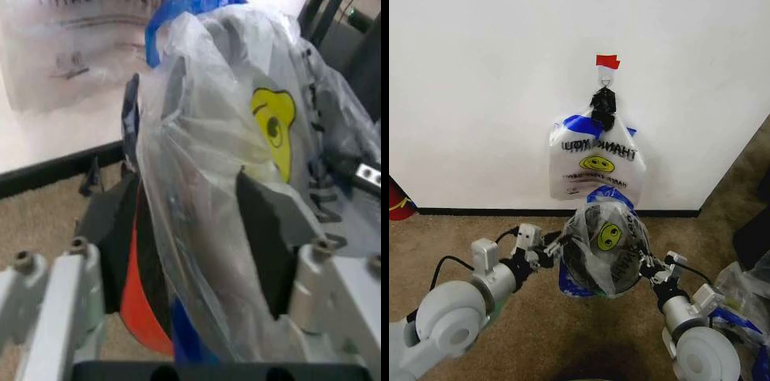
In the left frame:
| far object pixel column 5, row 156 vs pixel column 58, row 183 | pixel column 58, row 183 |
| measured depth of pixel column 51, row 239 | 477 mm |
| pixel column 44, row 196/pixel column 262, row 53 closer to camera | pixel column 262, row 53 |
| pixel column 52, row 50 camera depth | 320 mm |
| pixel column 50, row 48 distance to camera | 317 mm |
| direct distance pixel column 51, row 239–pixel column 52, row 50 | 276 mm |
